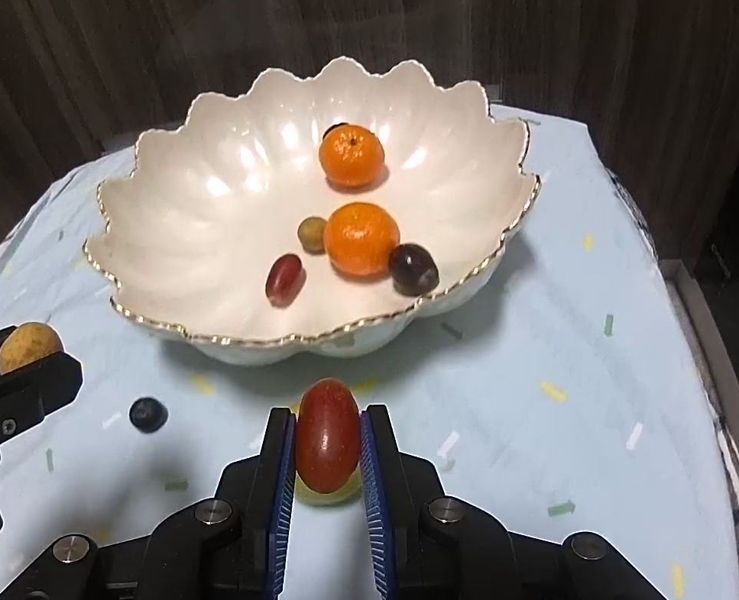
what's the real distance pixel (143, 262) to pixel (170, 111)
(Unit: cm) -> 39.4cm
pixel (563, 266) further than 20cm from cam -> Yes
In three-dimensional space, how far apart are pixel (563, 266) and pixel (408, 449) (cm)? -> 15.0cm
By how much does the camera's distance to pixel (566, 177) exceed its distance to pixel (232, 570) (cm)? -> 26.5cm
Tell me which of pixel (408, 449) and pixel (170, 111) is more distant from the lens. -> Pixel (170, 111)
